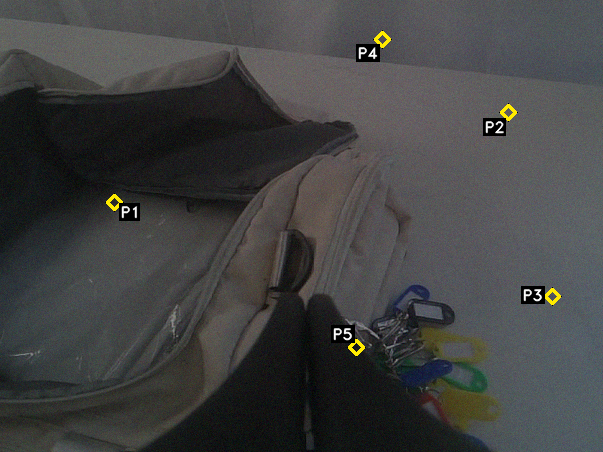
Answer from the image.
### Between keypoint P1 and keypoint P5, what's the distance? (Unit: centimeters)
46.6

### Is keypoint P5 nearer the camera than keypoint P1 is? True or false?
True

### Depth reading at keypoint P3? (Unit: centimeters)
44.7

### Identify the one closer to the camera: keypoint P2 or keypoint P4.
keypoint P2

